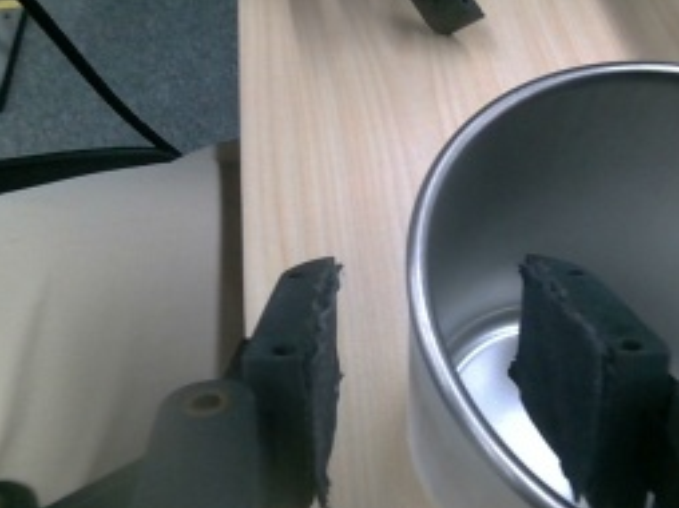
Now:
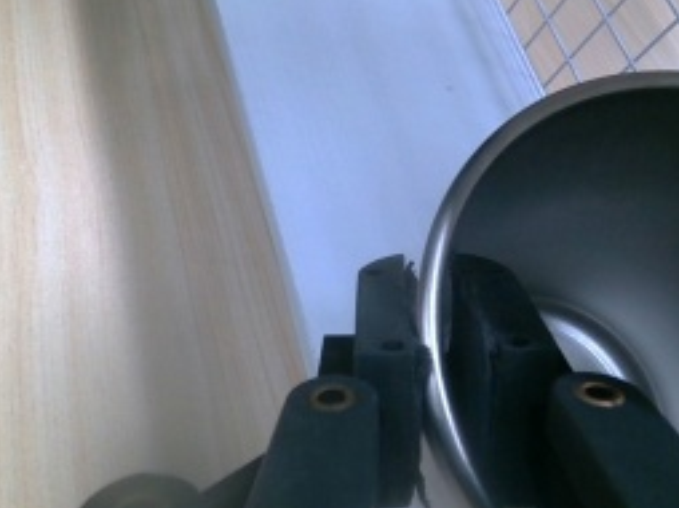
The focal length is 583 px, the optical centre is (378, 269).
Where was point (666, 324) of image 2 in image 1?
out of view
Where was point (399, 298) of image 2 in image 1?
on the gripper
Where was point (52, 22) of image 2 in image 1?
out of view
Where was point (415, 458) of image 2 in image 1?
on the gripper
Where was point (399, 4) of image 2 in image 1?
out of view
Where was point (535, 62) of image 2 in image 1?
out of view
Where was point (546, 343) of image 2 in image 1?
on the gripper
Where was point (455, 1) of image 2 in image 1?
out of view
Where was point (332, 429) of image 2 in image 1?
on the gripper
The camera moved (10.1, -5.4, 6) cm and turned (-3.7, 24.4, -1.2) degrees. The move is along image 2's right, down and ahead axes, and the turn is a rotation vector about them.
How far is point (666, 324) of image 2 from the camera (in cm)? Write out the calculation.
Match in image 1: out of view, so can't triangulate
Depth by eye ≈ 17.1 cm
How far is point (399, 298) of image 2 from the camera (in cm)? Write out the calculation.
Match in image 1: it moves with the camera, so can't triangulate
Depth by eye ≈ 9.4 cm
